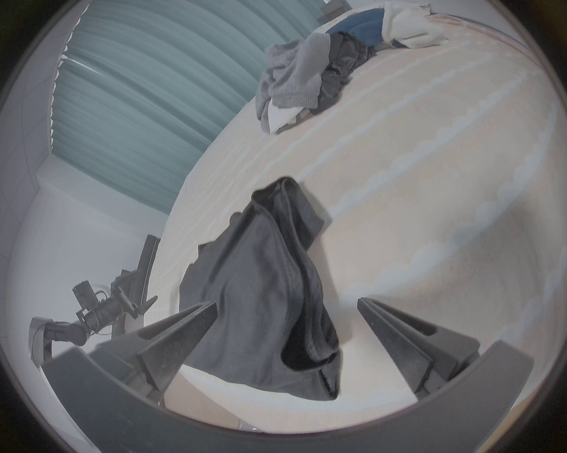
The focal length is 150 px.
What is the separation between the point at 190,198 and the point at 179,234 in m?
0.215

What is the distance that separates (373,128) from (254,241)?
0.187 m

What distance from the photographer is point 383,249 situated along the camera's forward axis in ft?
0.325

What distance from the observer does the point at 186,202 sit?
2.351 ft

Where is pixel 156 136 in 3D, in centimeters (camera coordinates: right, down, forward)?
(-136.5, -97.7, 120.4)

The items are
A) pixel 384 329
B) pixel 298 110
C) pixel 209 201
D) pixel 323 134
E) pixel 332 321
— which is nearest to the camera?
pixel 384 329

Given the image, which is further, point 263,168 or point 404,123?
point 263,168

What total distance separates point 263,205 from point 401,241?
135mm

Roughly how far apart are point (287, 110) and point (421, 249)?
0.918 ft

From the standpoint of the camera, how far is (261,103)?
0.306 m

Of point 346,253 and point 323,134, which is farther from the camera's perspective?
point 323,134

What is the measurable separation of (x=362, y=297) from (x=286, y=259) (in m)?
0.065

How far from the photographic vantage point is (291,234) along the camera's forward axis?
0.137 meters

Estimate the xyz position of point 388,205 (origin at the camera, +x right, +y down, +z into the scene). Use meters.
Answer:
(0.085, -0.018, 0.107)

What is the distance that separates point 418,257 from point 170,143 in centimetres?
203.7

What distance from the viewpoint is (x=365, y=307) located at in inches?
3.02

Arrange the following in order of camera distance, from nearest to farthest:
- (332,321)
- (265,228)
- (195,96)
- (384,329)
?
(384,329) < (332,321) < (265,228) < (195,96)

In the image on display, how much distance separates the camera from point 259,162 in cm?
29.3

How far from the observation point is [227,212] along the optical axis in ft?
0.969

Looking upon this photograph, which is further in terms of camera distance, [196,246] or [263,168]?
[196,246]

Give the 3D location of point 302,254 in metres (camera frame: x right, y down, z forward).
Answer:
(0.015, 0.022, 0.122)

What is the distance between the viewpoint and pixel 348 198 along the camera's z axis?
0.444 ft

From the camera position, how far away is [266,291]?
129 mm
